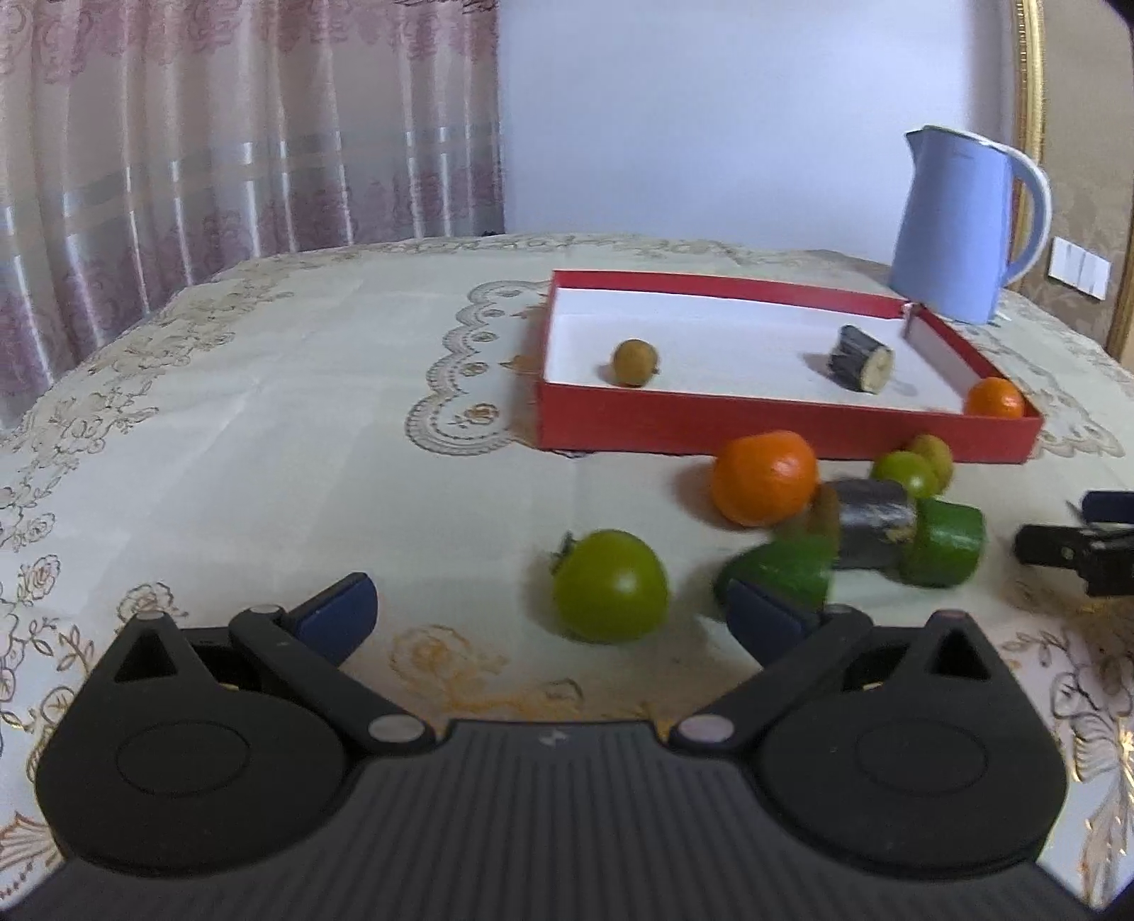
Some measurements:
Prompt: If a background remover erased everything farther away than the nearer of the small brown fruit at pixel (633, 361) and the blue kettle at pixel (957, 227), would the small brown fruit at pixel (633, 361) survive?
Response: yes

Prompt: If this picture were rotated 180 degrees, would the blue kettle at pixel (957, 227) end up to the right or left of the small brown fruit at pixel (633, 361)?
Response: left

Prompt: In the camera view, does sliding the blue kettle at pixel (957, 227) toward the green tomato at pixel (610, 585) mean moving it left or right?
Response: left

